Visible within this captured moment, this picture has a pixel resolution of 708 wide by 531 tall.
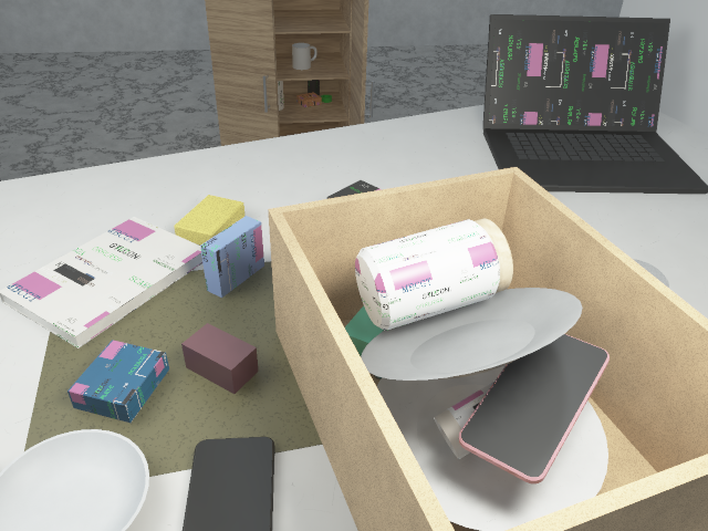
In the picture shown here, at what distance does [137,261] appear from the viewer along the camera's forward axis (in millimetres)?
807

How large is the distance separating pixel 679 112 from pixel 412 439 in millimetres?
1039

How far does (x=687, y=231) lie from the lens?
36.79 inches

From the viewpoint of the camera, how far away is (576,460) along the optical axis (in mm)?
577

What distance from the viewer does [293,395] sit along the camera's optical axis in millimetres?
652

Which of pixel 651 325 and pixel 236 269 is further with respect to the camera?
pixel 236 269

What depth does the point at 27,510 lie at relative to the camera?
0.534m

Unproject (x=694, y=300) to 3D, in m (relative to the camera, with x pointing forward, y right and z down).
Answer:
(0.801, 0.444, 0.046)

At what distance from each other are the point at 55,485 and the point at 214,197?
18.76 inches

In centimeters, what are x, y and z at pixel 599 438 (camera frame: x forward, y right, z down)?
(58.9, 23.6, 16.7)

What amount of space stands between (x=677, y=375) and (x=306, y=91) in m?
2.368

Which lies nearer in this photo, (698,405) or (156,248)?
(698,405)

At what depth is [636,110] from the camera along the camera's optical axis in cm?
119.3

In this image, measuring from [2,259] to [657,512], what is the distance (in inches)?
32.31

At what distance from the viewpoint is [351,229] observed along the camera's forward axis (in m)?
0.670

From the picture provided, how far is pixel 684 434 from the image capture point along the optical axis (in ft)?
1.778

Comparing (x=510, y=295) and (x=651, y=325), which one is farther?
(x=510, y=295)
